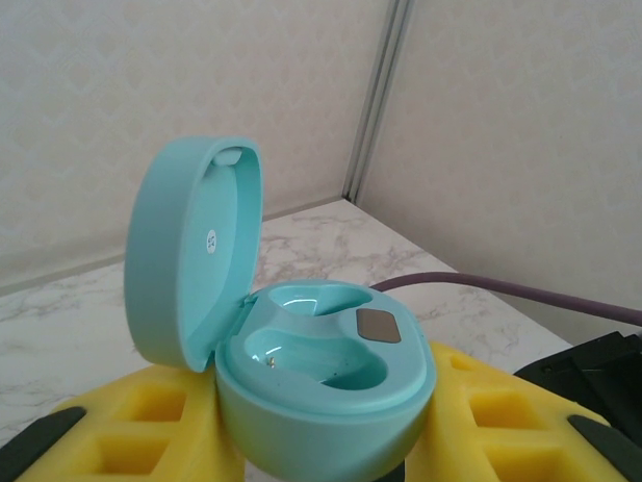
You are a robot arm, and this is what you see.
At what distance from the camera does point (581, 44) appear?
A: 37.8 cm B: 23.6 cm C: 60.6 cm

C

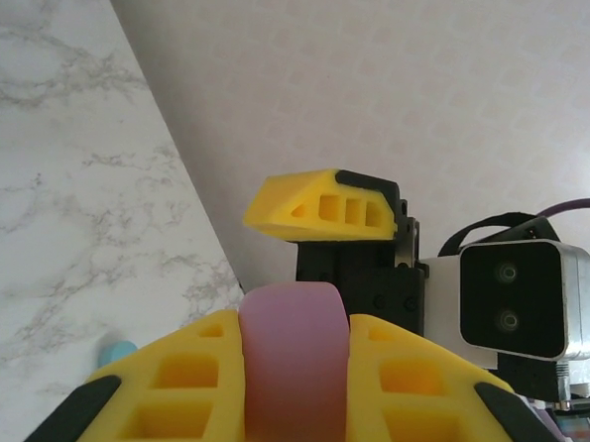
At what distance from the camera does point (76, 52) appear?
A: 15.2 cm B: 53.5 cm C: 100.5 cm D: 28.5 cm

B

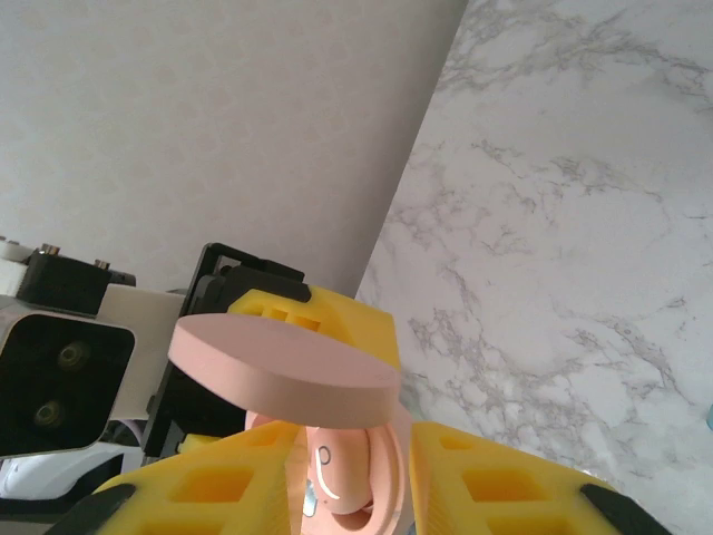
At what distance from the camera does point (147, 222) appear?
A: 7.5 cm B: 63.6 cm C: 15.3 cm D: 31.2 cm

B

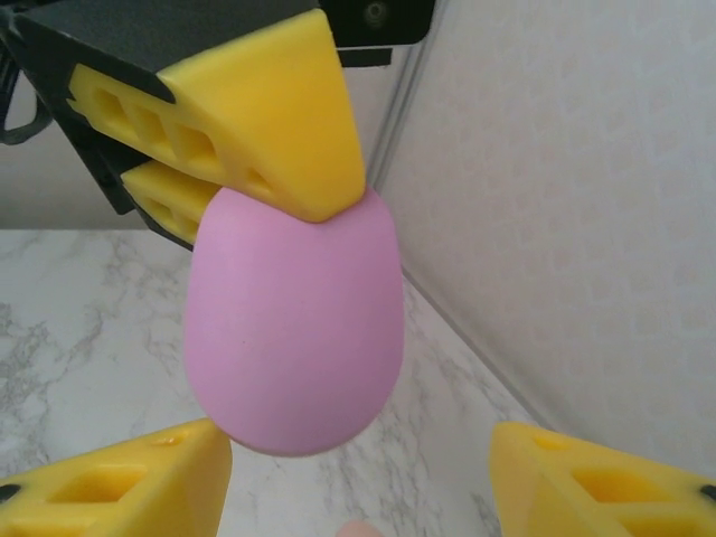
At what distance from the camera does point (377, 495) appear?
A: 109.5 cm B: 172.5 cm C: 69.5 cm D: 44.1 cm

D

